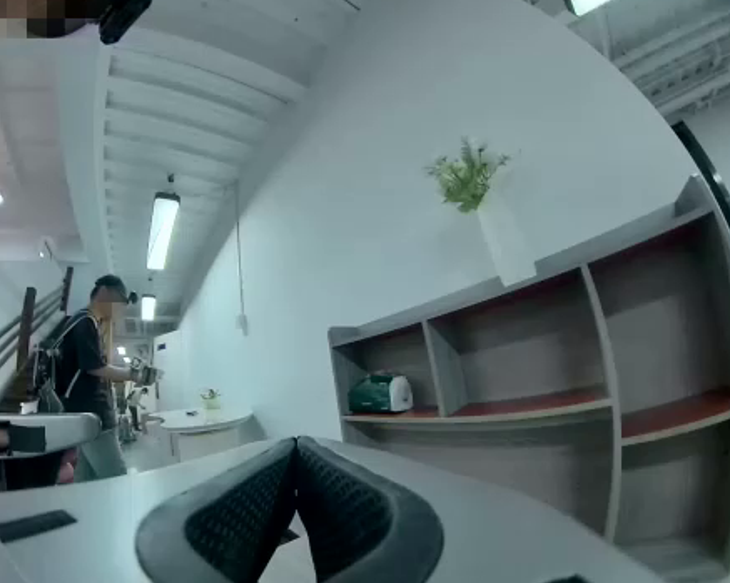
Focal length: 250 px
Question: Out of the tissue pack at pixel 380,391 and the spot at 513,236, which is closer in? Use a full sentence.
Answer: Between the spot at 513,236 and the tissue pack at pixel 380,391, the nearer to the camera turns out to be the spot at 513,236.

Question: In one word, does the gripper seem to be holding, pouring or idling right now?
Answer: Idling

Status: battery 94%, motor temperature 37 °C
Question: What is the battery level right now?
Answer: The battery level is 94%.

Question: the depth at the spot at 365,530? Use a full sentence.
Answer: The image puts the spot at 365,530 at a depth of 6.3 cm.

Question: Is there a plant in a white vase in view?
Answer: Yes, there is.

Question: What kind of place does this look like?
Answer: An indoor office or workspace

